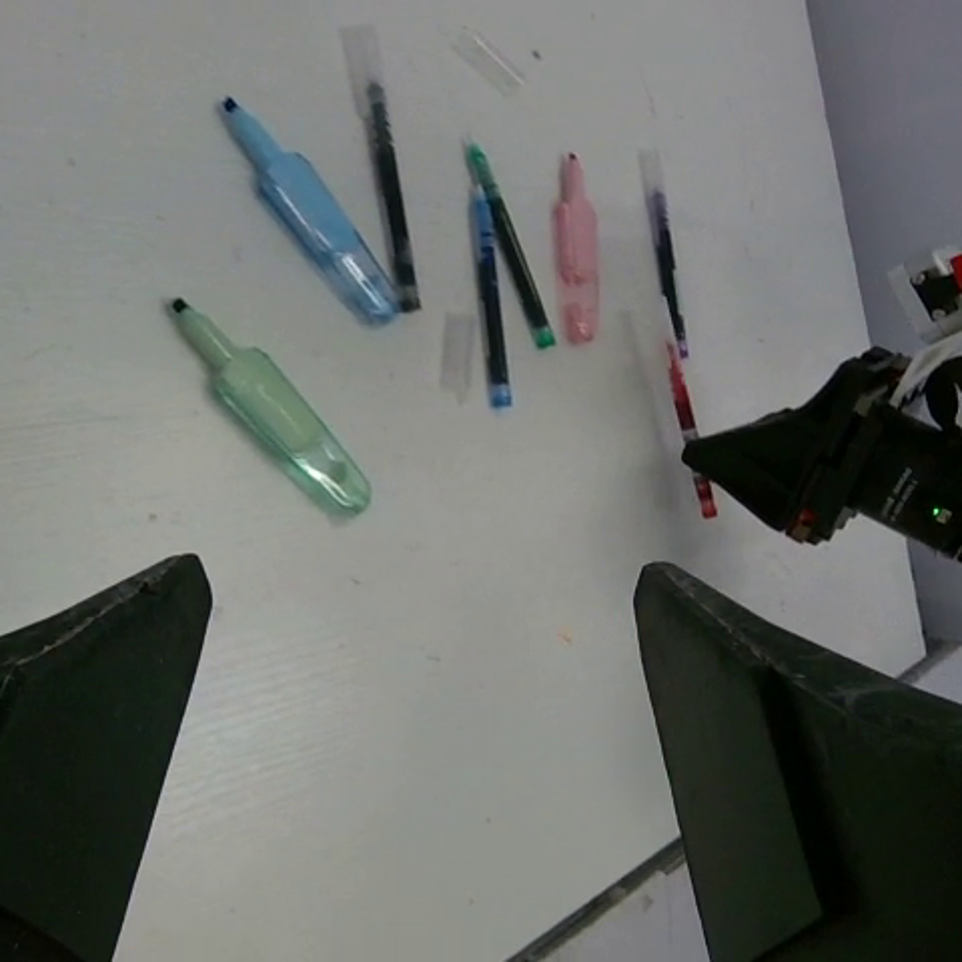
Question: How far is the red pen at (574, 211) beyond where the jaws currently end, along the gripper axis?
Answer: 33.5 centimetres.

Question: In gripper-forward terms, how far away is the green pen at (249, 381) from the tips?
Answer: 15.3 centimetres.

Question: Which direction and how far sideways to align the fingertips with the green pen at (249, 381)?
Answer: Left: 7.6 centimetres.

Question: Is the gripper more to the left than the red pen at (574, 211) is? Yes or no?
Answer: Yes.

